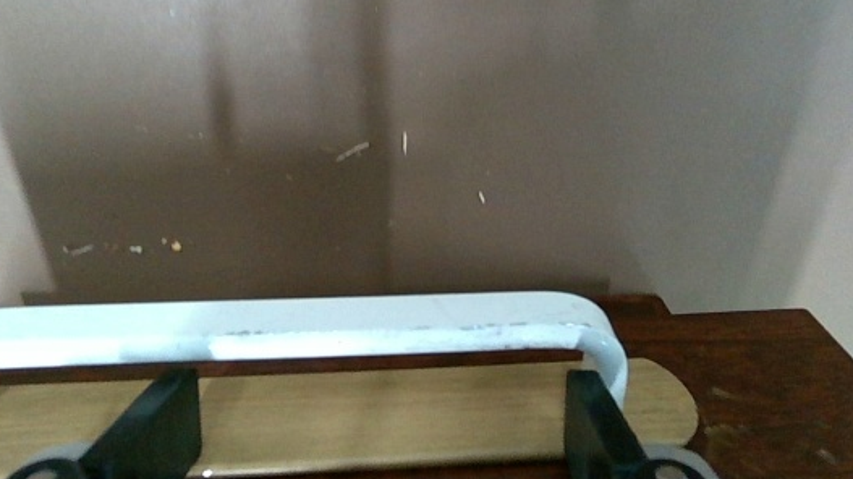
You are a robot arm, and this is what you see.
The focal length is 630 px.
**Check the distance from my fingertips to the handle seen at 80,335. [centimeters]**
7.5 cm

